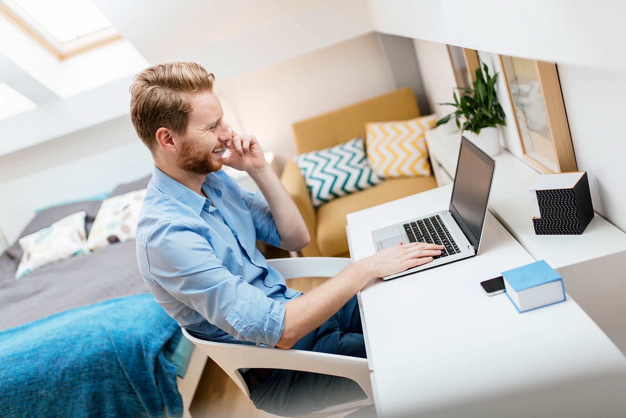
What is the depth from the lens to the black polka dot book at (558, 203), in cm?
110.0
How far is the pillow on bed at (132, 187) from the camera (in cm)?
323.8
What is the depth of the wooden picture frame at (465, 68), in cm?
205.5
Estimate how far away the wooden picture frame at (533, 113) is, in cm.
132.7
